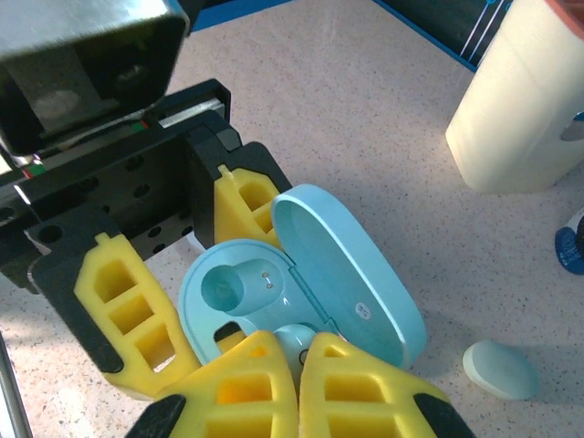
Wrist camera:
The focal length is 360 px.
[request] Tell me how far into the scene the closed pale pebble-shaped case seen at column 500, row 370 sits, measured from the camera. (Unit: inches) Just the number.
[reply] 12.3
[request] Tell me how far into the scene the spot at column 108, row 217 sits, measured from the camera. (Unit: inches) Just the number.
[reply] 4.3
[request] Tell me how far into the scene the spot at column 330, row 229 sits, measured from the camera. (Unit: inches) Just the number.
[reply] 3.5
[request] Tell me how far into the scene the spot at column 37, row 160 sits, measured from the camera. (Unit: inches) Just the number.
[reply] 4.4
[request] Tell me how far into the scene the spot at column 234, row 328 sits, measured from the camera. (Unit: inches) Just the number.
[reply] 4.2
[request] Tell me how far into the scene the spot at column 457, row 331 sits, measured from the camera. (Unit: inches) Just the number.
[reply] 13.9
